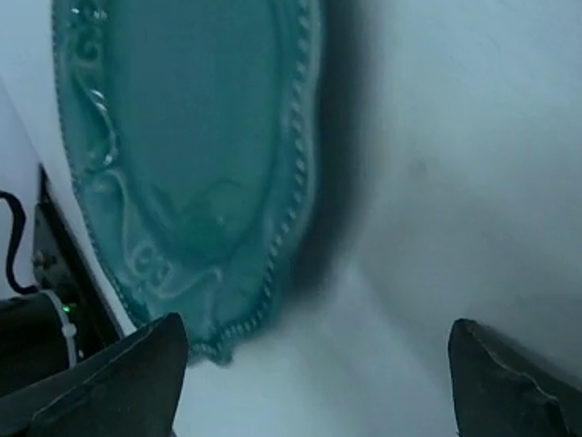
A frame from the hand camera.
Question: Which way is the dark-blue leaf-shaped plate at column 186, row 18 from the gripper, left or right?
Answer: left

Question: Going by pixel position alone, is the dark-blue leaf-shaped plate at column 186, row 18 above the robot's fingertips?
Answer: yes

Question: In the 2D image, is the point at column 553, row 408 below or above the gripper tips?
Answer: below

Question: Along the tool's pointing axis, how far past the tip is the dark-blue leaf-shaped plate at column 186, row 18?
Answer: about 11.8 cm

